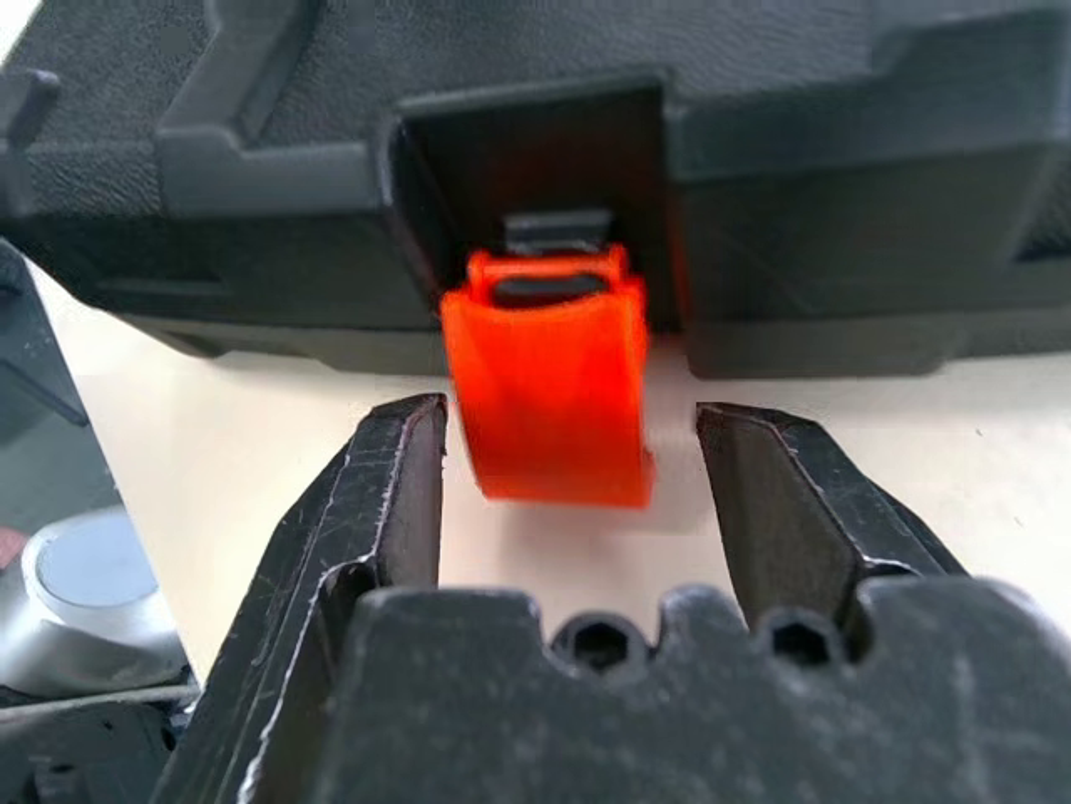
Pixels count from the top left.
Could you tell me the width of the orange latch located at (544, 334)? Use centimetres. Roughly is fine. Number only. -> 3
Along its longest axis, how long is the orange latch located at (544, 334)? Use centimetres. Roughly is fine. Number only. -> 4
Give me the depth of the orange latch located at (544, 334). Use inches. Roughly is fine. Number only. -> 4
